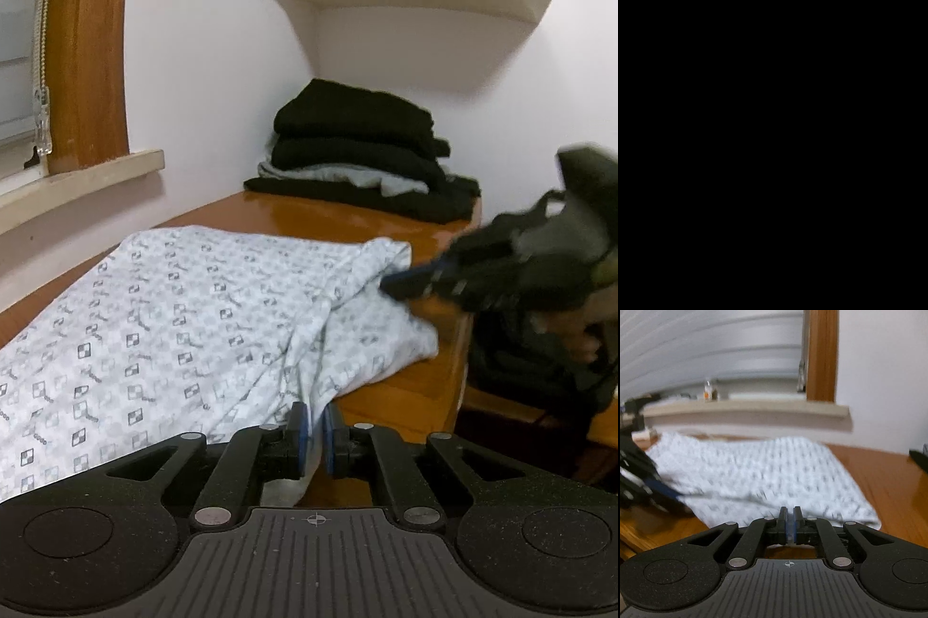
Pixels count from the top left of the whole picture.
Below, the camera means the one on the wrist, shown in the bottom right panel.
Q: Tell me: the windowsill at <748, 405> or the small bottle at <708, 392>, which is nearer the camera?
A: windowsill
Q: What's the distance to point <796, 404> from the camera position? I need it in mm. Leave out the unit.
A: 446
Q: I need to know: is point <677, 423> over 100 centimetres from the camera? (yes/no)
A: No
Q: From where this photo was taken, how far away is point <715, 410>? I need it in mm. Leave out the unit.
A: 492
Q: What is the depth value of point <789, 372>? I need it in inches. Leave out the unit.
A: 19.9
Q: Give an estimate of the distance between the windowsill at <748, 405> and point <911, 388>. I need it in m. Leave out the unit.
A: 0.472
